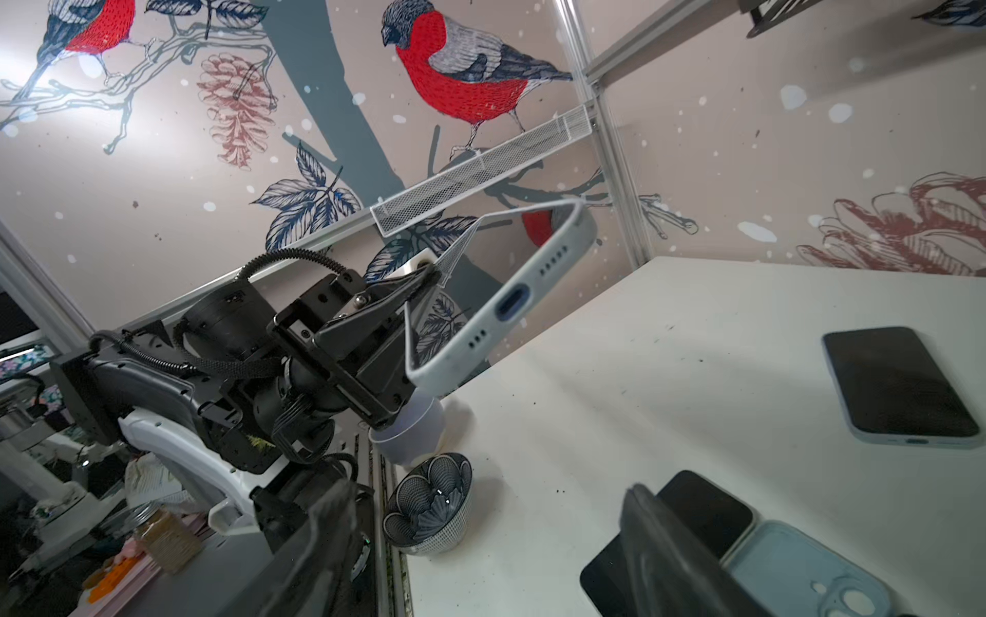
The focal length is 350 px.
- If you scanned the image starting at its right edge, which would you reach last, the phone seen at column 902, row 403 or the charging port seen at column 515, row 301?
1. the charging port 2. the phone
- 1
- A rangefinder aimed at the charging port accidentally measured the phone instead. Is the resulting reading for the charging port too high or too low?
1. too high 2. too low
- 1
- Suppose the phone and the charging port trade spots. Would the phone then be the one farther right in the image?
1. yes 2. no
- 2
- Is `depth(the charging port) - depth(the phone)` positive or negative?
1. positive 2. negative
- 2
